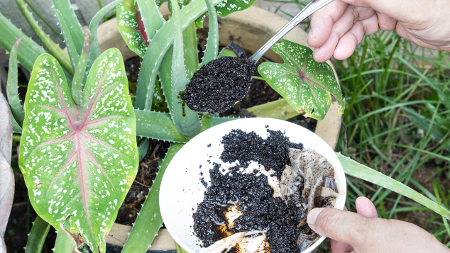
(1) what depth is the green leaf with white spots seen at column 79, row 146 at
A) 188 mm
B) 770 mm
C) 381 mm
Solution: C)
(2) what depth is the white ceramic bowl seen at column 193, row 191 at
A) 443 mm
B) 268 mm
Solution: A)
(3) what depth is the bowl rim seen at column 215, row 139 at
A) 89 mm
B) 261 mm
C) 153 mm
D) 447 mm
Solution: D)
